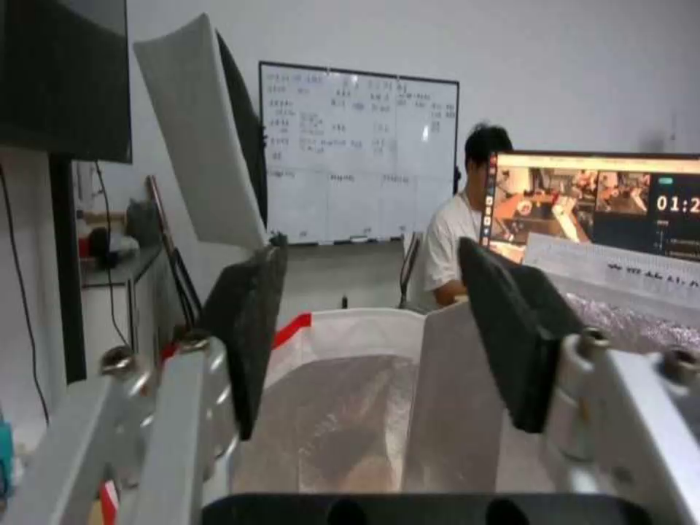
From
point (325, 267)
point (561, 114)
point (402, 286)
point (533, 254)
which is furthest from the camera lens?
point (561, 114)

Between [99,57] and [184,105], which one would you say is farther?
[184,105]

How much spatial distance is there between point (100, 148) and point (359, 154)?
193.4cm

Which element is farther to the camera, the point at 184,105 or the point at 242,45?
the point at 242,45

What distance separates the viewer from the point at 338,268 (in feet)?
9.714

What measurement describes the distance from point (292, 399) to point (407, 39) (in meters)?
2.998

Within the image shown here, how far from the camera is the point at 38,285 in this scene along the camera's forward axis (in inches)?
40.20

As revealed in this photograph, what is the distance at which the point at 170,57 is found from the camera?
1373 mm

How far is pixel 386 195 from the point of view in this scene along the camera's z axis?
288.2 centimetres

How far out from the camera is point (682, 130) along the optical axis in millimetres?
4114

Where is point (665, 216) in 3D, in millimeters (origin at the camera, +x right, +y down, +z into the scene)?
(901, -93, 1019)

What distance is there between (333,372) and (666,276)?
9.49 inches

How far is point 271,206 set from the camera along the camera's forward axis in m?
2.569

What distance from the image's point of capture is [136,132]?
241.5 cm

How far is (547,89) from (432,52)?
1288mm

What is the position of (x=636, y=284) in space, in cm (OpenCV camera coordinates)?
(19.8, 1.3, 24.6)

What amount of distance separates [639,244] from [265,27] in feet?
7.846

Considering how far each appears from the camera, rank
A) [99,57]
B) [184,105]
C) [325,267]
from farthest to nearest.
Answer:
[325,267] > [184,105] > [99,57]

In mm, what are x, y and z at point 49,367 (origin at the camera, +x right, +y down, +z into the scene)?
(-912, 245, 1066)

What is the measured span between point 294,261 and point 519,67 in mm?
2434

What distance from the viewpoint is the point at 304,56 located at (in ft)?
8.600

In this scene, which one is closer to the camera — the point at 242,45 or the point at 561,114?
the point at 242,45

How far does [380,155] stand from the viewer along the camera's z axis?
2.822 m
